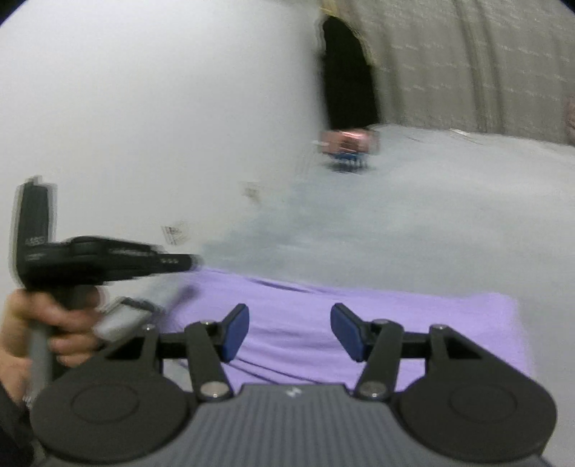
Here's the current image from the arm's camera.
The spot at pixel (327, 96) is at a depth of 1918 millimeters.
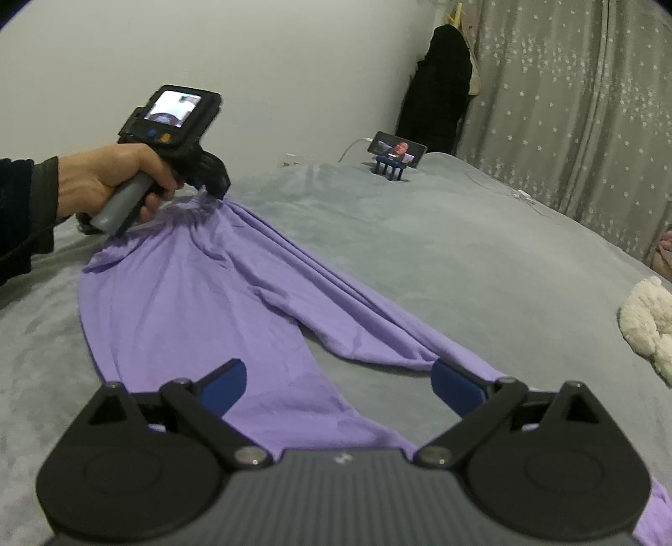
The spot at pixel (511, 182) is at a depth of 1937 millimeters.
